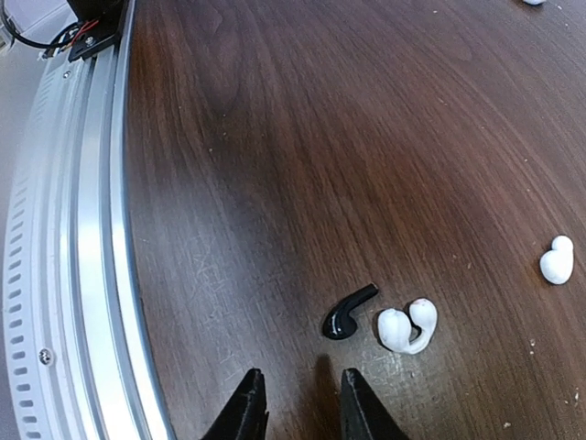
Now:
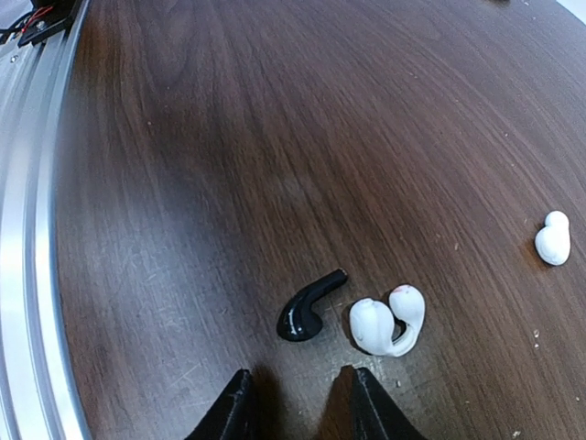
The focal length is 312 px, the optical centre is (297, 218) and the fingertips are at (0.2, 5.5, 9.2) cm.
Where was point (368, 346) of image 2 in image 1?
[390, 345]
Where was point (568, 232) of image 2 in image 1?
[572, 255]
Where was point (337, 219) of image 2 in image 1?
[372, 241]
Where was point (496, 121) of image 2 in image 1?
[518, 146]
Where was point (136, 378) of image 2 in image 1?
[209, 365]
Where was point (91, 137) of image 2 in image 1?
[157, 160]
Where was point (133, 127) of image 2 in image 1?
[196, 153]
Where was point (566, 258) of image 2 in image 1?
[567, 278]
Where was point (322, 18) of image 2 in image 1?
[361, 41]
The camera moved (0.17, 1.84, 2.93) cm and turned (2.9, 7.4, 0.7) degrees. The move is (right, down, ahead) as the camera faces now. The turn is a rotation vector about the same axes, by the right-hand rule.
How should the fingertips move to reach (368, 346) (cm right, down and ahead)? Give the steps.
Match in image 1: (390, 345)
Lens distortion: too large to triangulate
Depth ≈ 9.7 cm
Right of the camera ≈ 2.4 cm
Down from the camera ≈ 4.4 cm
From the fingertips = (right, down, depth) − fingertips = (2.4, 4.4, 9.7) − (0.2, 5.5, 9.2) = (2.2, -1.1, 0.5) cm
Between the fingers? maybe
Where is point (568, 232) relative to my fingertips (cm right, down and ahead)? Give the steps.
Match in image 1: (572, 255)
Lens distortion: too large to triangulate
Depth ≈ 11.4 cm
Right of the camera ≈ 13.5 cm
Down from the camera ≈ 0.7 cm
From the fingertips = (right, down, depth) − fingertips = (13.5, 0.7, 11.4) − (0.2, 5.5, 9.2) = (13.3, -4.8, 2.2) cm
Between the fingers? no
